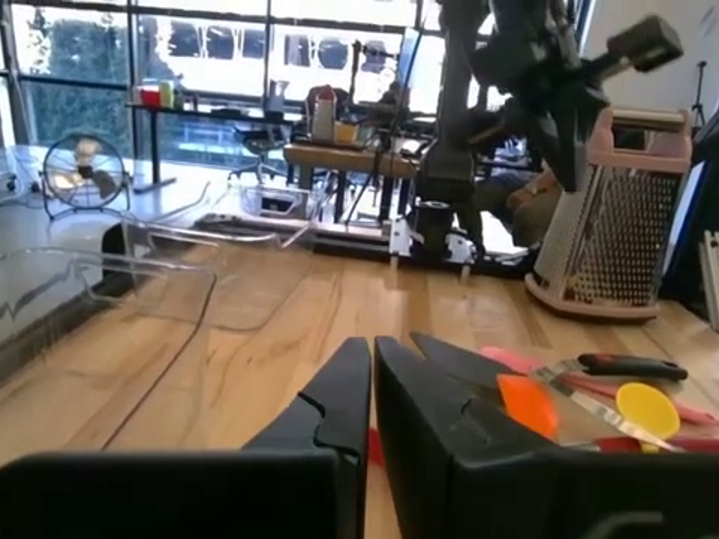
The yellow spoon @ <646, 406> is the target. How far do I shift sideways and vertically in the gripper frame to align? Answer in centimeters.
In the end effector's frame, pointing the fingers straight at the yellow spoon @ <646, 406> calls for a shift of 24.2 centimeters to the right and 17.4 centimeters down.
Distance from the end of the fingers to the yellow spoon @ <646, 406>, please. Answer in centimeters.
The yellow spoon @ <646, 406> sits 37.5 centimeters from the gripper's fingertips.
